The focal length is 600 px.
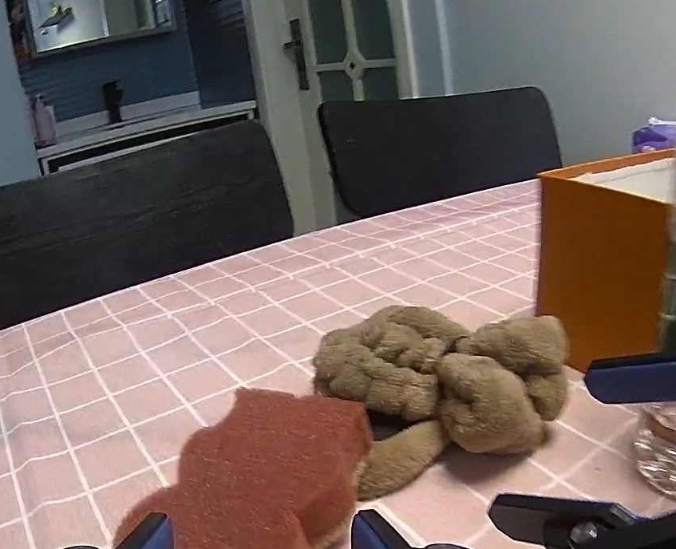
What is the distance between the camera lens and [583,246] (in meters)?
0.331

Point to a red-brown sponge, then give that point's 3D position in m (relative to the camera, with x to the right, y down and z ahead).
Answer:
(261, 489), at (-0.029, 0.082, 0.217)

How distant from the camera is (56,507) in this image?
0.873 ft

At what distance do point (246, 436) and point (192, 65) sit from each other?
2460 millimetres

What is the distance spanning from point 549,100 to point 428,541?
3.597 ft

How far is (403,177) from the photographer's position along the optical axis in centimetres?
83.3

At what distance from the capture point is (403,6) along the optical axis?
1.343 m

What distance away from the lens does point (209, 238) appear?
64.5 cm

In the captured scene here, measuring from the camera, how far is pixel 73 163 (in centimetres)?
176.7

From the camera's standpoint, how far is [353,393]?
0.292 metres

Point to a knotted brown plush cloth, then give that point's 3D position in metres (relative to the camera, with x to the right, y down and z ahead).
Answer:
[452, 377], at (0.054, 0.047, 0.275)

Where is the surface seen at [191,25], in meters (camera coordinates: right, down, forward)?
(-0.580, -1.079, 2.332)

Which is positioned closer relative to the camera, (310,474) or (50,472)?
(310,474)

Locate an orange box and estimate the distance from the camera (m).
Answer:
(604, 266), 0.321 m

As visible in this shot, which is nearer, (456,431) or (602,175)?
(456,431)

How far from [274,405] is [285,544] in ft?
0.257

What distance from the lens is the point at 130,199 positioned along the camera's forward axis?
0.608 metres

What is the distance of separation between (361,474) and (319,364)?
0.069m

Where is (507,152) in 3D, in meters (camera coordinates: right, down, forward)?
(0.268, -0.198, 0.911)

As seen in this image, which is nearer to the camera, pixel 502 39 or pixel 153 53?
pixel 502 39
